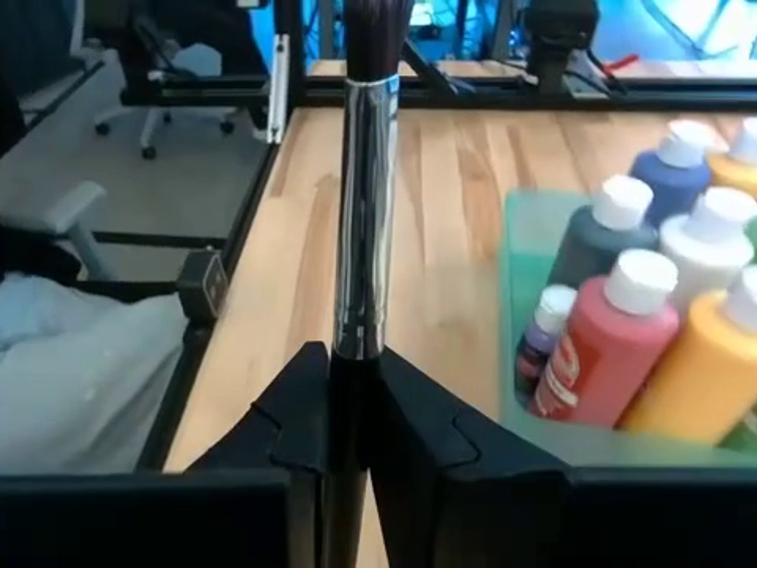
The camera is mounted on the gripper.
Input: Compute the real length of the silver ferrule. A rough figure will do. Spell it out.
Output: Four centimetres.
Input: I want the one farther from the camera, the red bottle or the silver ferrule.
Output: The red bottle.
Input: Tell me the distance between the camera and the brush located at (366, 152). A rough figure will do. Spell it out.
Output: Eight centimetres.
